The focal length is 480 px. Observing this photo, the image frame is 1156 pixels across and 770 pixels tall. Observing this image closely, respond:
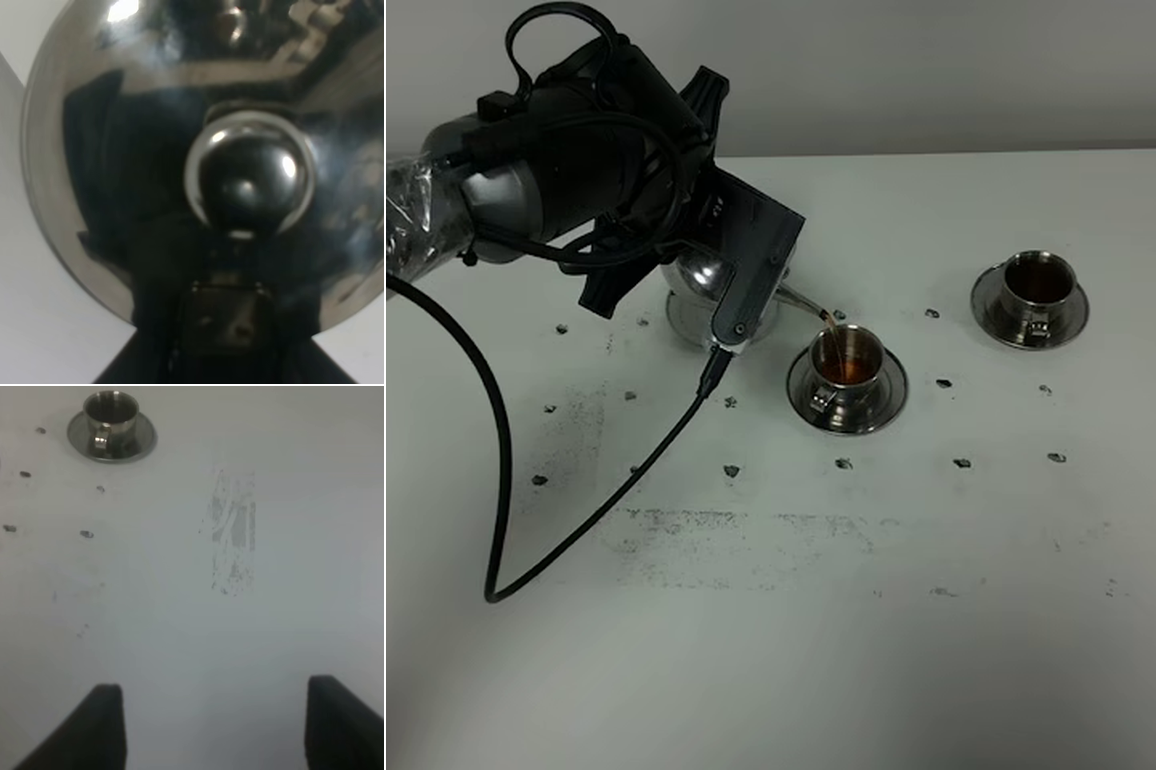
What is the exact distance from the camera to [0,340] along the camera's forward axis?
39.0cm

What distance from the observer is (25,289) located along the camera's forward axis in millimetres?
385

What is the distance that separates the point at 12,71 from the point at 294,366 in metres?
0.307

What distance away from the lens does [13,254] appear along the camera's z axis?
1.252 feet

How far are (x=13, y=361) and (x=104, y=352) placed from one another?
0.071 meters

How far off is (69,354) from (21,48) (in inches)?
9.23

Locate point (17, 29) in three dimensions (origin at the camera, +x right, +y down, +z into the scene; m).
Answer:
(-0.106, -0.099, 0.302)

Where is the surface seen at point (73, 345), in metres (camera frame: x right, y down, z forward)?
(-0.094, 0.122, 0.391)

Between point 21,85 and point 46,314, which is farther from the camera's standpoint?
point 46,314

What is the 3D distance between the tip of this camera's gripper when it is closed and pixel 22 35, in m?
0.245

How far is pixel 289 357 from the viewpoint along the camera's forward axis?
3.56 inches

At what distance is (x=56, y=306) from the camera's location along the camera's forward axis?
1.271ft

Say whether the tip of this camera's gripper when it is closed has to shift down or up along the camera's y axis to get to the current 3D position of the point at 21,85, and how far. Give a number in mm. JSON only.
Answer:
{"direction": "up", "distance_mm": 104}

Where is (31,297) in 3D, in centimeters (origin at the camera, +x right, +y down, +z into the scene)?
(-12.5, 8.2, 38.6)

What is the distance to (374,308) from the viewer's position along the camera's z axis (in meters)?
0.286

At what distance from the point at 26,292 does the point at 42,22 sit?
0.677 ft

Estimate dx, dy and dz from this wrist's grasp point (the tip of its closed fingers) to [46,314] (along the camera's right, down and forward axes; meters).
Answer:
(-0.122, 0.066, 0.264)

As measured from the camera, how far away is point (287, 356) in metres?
0.091

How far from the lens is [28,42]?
30.4cm

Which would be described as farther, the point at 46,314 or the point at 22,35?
the point at 46,314

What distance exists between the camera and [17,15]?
29.4 cm

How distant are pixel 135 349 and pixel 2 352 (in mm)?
344
